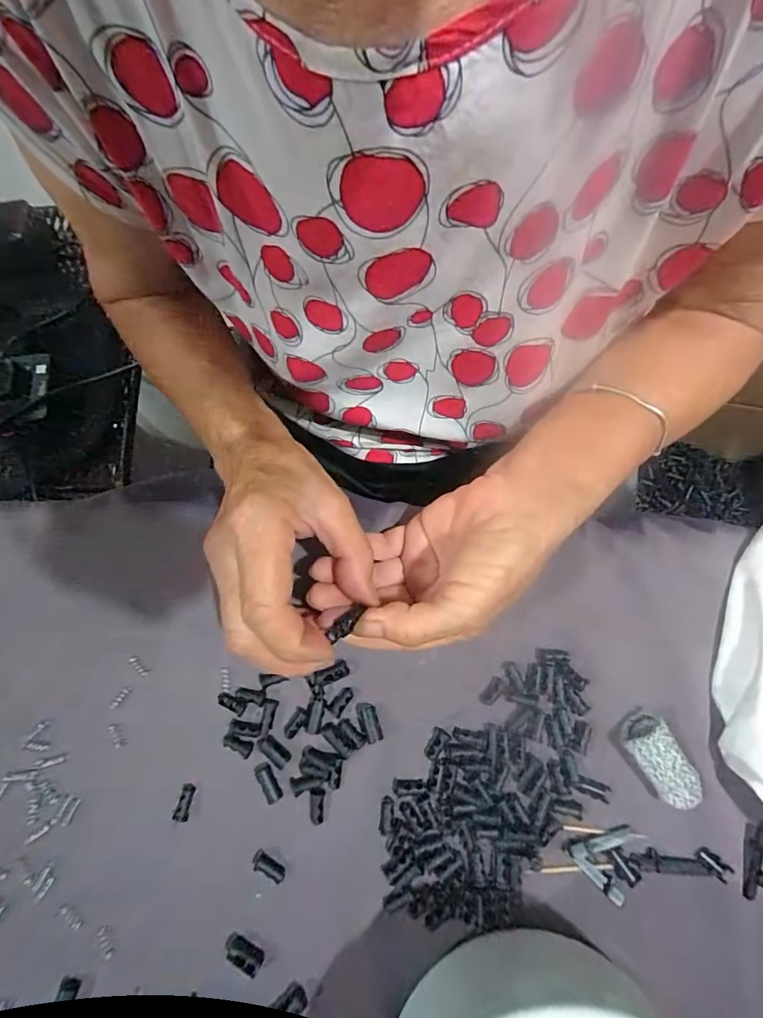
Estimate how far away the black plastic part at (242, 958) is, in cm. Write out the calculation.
Endpoints: (225, 942), (261, 967)
Real span ≈ 2.2 cm
Span in the image = √((261 − 225)² + (967 − 942)²) = 44 px
Focal length ≈ 440 px
Distance from the camera = focal length × real span / span in the image = 440 × 2.2 / 44 = 22.0 cm
